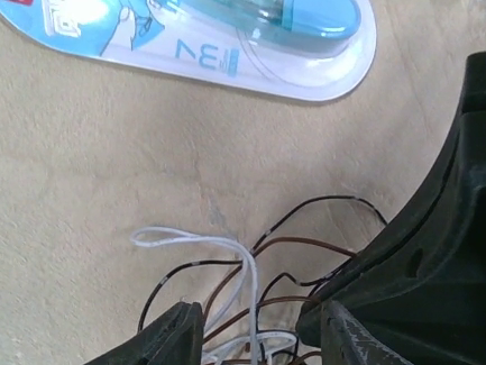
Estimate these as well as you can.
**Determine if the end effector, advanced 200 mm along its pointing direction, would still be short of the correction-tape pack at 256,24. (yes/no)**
No

